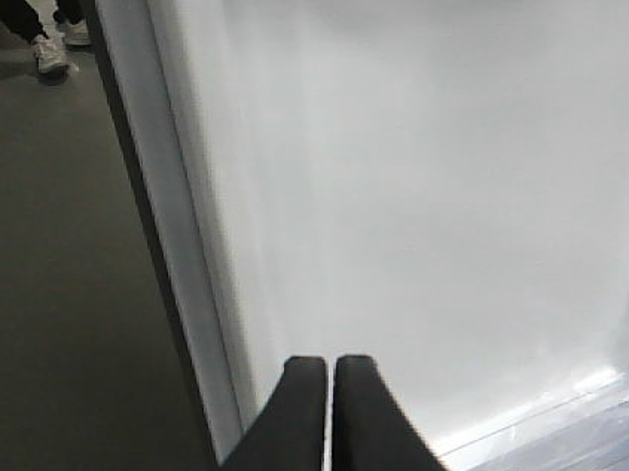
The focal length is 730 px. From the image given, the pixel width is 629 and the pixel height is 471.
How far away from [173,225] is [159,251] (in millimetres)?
25

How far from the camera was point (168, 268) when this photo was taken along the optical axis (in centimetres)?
41.7

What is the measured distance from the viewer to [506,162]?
0.46 m

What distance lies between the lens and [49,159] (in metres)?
2.22

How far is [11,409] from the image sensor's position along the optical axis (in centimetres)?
147.9

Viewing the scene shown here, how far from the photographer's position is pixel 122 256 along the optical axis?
5.950 ft

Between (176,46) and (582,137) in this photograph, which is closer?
(176,46)

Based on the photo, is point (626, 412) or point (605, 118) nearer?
point (605, 118)

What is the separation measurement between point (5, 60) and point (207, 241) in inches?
109.02

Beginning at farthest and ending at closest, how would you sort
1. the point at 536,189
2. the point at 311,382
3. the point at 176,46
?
1. the point at 536,189
2. the point at 176,46
3. the point at 311,382

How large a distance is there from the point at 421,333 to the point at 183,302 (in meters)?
0.18

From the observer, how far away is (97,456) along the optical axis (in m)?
1.37

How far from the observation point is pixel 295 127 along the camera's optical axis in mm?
404

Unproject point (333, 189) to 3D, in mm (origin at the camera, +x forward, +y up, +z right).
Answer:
(436, 27, 12)

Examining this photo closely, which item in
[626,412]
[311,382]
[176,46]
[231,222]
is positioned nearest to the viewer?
[311,382]

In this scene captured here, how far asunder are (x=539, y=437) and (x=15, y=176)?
6.428ft

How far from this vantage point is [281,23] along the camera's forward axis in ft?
1.21

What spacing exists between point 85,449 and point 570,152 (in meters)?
1.18

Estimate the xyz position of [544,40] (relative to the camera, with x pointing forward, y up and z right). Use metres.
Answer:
(0.414, 0.111, 0.131)

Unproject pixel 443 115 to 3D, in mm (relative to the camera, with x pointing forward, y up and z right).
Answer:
(427, 70, 76)

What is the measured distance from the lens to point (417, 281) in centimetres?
49.5

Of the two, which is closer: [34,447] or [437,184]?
[437,184]

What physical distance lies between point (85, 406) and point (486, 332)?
1120mm
